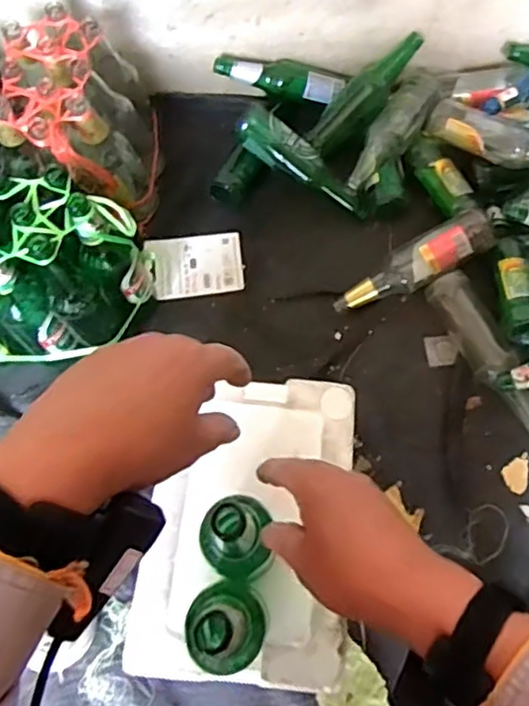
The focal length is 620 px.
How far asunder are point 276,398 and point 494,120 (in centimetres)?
61.1

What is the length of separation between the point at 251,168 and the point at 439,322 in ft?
1.281

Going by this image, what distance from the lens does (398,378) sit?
0.931m

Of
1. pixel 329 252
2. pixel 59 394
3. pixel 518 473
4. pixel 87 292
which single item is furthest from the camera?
pixel 329 252

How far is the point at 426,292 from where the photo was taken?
0.930 m

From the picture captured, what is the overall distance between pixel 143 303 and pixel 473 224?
0.503 m

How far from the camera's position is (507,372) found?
87.0cm

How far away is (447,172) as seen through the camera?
0.951 metres

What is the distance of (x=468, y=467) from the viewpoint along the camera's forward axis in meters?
0.888

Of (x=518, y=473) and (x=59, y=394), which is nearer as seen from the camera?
(x=59, y=394)

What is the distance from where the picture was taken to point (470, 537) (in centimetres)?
85.6

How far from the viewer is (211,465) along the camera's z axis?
784 mm

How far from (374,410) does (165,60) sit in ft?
2.187

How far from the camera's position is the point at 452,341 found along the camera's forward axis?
945mm

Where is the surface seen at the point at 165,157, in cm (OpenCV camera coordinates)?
(-17.1, -34.3, 105.0)

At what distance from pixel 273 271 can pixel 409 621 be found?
0.676 metres

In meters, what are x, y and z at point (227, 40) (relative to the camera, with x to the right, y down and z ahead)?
(-0.062, -0.518, 0.959)

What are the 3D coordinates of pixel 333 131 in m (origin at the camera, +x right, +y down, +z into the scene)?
(0.115, -0.371, 0.985)

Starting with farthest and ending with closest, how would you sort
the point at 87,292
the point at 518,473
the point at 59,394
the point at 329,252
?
the point at 329,252 > the point at 518,473 > the point at 87,292 > the point at 59,394

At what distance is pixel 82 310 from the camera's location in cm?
81.3

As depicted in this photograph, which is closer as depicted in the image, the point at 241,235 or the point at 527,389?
the point at 527,389

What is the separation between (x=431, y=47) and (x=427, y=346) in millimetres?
498

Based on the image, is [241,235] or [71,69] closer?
[71,69]
